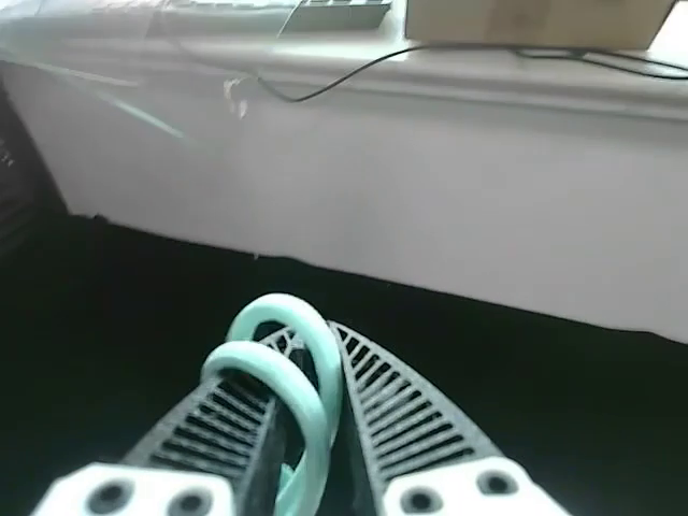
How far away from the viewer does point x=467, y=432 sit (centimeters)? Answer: Close to 8.9 centimeters.
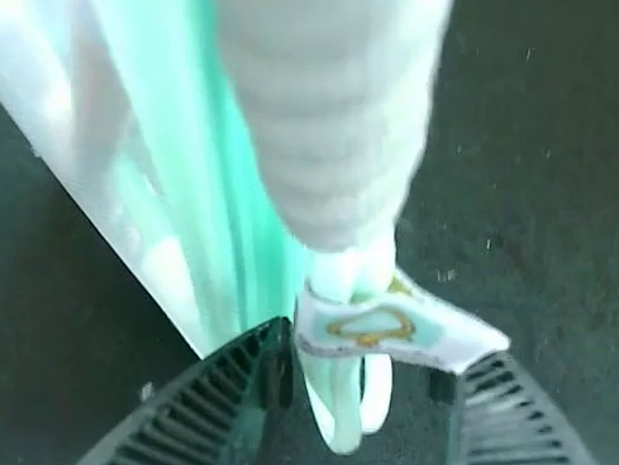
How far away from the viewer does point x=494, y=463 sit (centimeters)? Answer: Close to 8.5 centimeters.
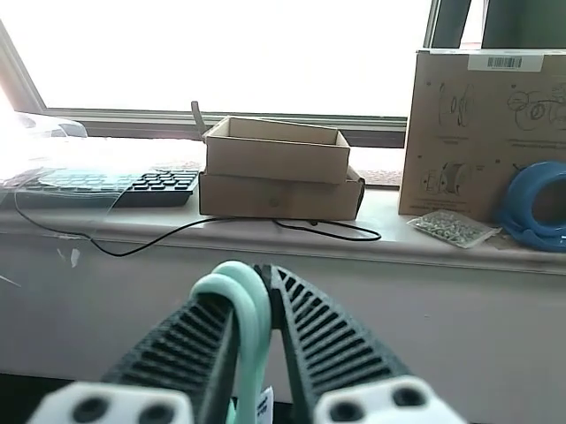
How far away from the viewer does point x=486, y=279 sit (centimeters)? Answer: Close to 39.3 centimeters.
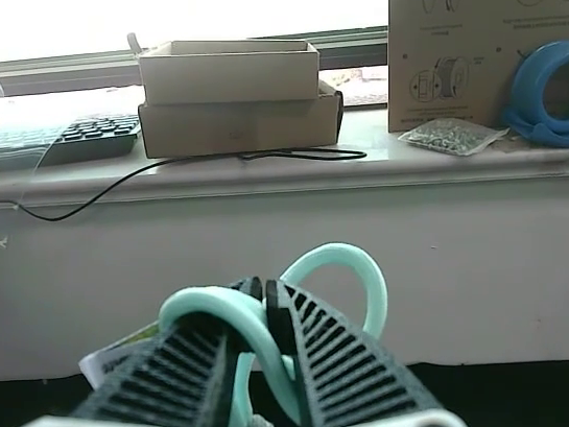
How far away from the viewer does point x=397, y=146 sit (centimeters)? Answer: Close to 39.0 centimeters.
